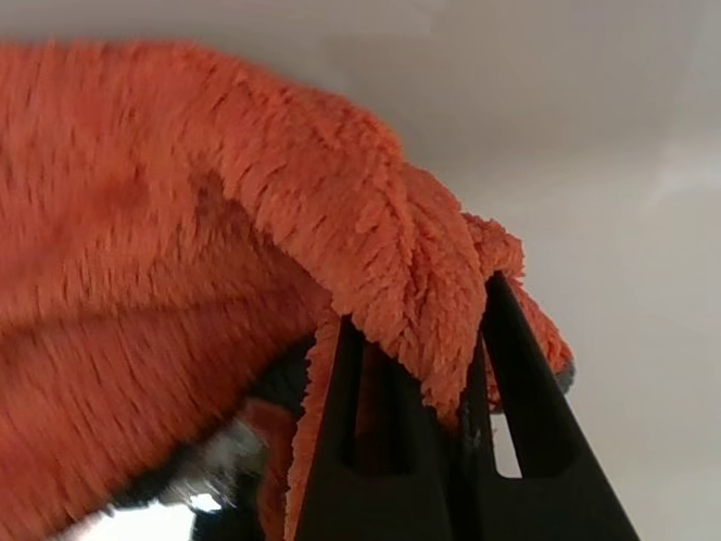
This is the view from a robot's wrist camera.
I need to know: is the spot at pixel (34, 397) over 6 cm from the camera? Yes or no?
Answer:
yes
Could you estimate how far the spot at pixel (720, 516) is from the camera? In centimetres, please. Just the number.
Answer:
18.0
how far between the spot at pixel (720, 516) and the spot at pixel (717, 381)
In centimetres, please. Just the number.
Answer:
3.5
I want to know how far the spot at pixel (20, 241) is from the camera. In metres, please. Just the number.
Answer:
0.144
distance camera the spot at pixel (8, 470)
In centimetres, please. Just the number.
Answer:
14.8
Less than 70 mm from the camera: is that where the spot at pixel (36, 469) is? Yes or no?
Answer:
no
